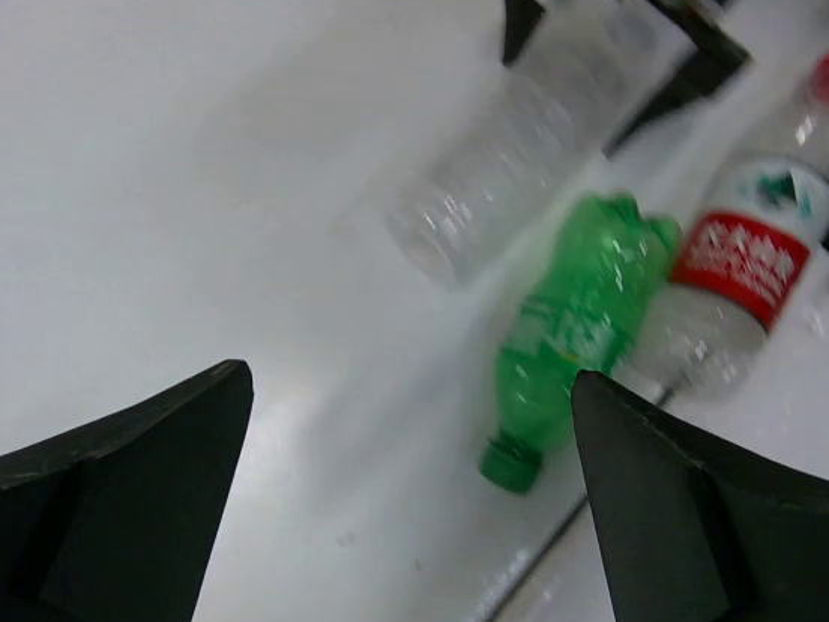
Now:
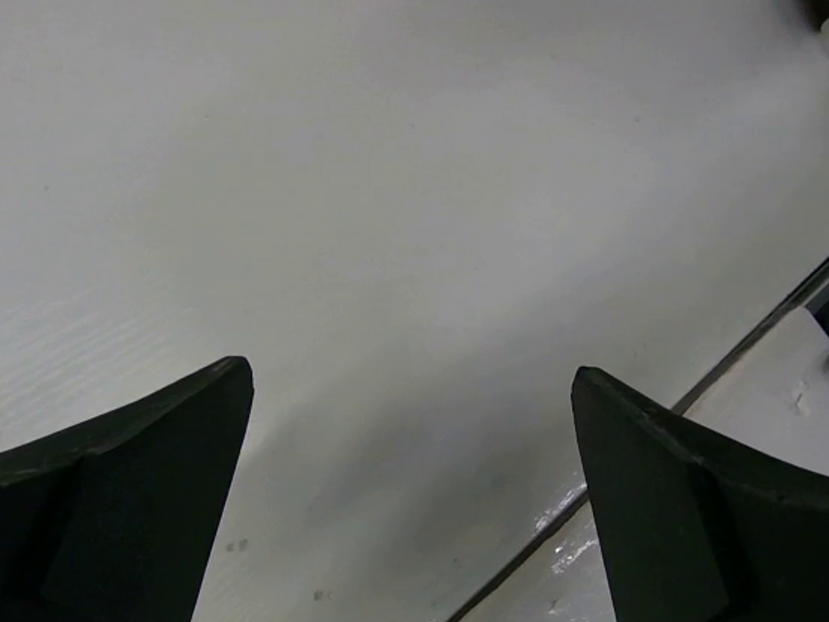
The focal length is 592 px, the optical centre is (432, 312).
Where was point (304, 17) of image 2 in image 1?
[299, 75]
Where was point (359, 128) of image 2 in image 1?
[370, 167]
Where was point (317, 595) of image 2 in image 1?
[421, 569]
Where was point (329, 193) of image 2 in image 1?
[357, 232]
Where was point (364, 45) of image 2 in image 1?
[357, 88]
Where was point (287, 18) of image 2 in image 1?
[285, 80]
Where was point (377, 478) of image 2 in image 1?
[449, 467]
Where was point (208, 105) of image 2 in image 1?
[237, 180]
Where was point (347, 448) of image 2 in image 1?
[420, 447]
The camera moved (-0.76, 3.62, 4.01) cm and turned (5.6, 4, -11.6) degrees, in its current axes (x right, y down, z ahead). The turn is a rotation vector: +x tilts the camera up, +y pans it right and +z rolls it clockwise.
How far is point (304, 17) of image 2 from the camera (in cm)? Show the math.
In image 1: (299, 75)
Lens distortion: small
Without the rotation = (299, 75) rotated by (-5.6, -4, 11.6) degrees = (305, 111)
Parallax in y = 111 − 17 = 94 px
Pixels from centre = 111 − 312 = -201 px
Depth = (focal length × move down − pixels from centre × move ahead) ÷ parallax = (592 × 3.62 − (-201) × 4.01) ÷ 94 = (2143.04 − (-806.01)) ÷ 94 = 2949.05 ÷ 94 = 31.4 cm
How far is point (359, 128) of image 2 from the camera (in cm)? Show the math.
In image 1: (370, 167)
Lens distortion: small
Without the rotation = (370, 167) rotated by (-5.6, -4, 11.6) degrees = (354, 212)
Parallax in y = 212 − 128 = 84 px
Pixels from centre = 212 − 312 = -100 px
Depth = (focal length × move down − pixels from centre × move ahead) ÷ parallax = (592 × 3.62 − (-100) × 4.01) ÷ 84 = (2143.04 − (-401)) ÷ 84 = 2544.04 ÷ 84 = 30.3 cm
